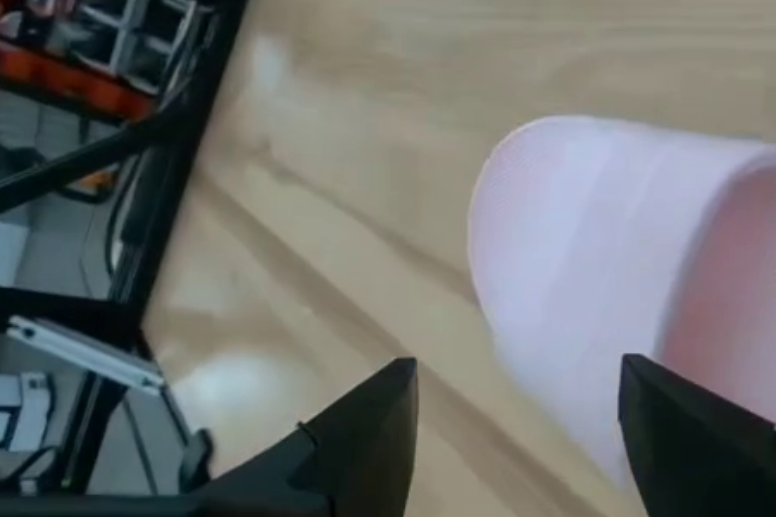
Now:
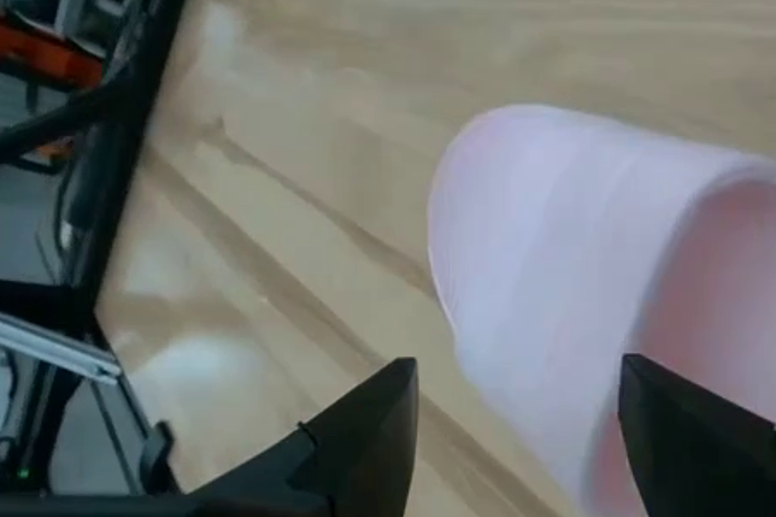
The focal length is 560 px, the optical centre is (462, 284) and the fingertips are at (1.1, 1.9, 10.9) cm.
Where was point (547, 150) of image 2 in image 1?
[583, 155]
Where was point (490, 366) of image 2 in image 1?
[529, 363]
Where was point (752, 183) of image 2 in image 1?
out of view
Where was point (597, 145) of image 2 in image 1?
[629, 147]
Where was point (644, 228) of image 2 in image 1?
[672, 220]
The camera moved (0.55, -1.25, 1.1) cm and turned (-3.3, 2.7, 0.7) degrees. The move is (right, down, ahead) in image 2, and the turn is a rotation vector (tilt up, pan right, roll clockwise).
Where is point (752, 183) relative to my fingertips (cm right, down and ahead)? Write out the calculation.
Match in image 1: out of view, so can't triangulate
Depth by eye ≈ 12.4 cm
Right of the camera = (x - centre x) · depth / focal length = (752 - 462) · 12.4 / 560 = 6.4 cm
Down from the camera = (y - centre y) · depth / focal length = (183 - 284) · 12.4 / 560 = -2.2 cm
Offset = (right, down, depth) - fingertips = (6.4, -2.2, 12.4) - (1.1, 1.9, 10.9) = (5.3, -4.1, 1.5) cm
If I closed now, would that point be between the fingertips? no
